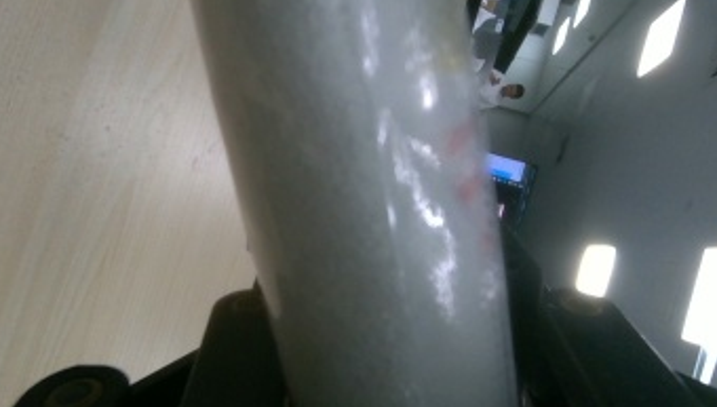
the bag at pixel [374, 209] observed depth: 6cm
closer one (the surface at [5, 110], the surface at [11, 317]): the surface at [5, 110]
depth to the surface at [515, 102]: 344cm
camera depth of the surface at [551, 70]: 338cm
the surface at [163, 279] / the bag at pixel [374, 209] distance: 36cm
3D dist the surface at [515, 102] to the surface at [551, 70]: 33cm
